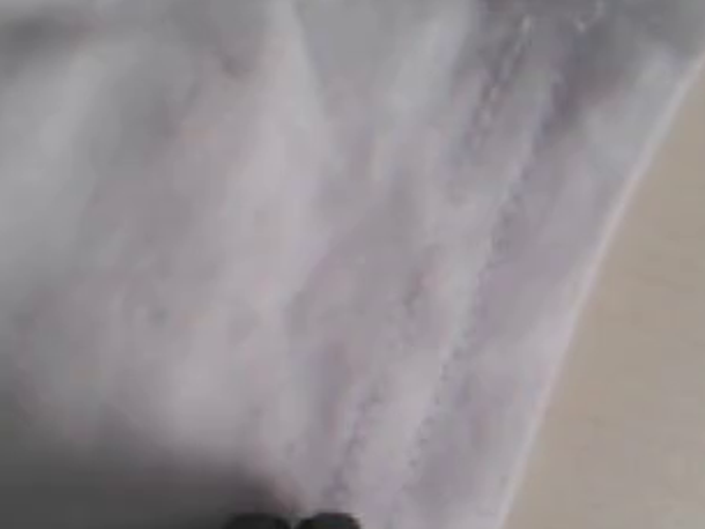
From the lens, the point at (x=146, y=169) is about 123 mm away.
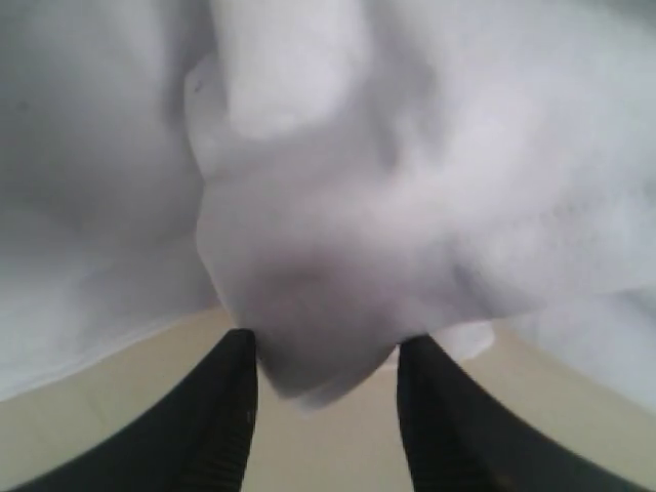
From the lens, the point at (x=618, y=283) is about 132 mm away.
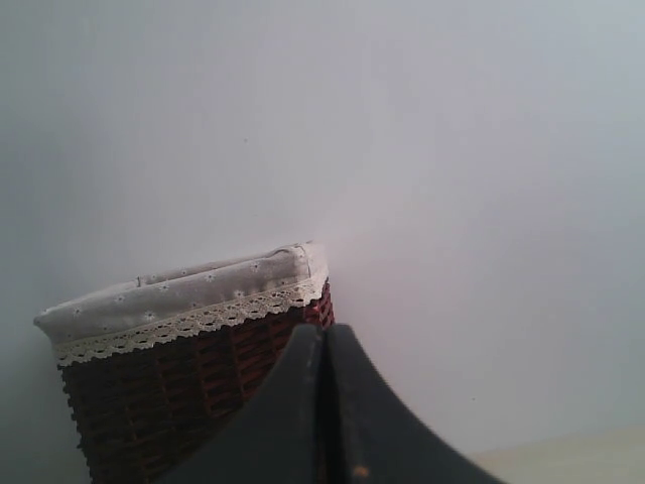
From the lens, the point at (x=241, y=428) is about 74 mm away.
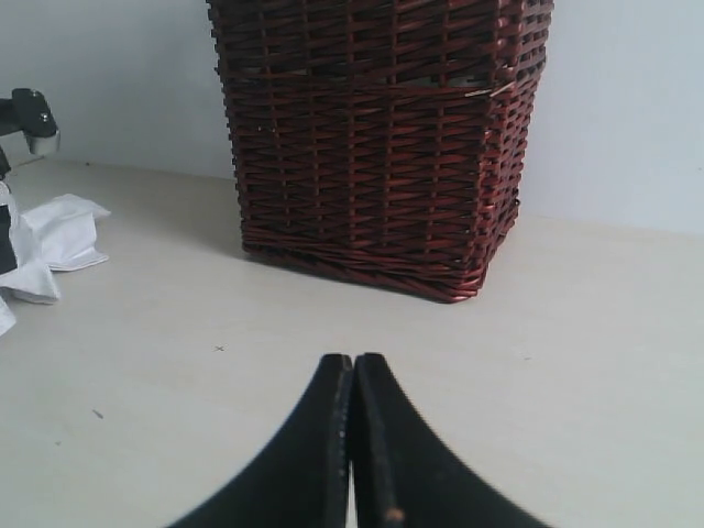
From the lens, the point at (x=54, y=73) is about 899 mm away.
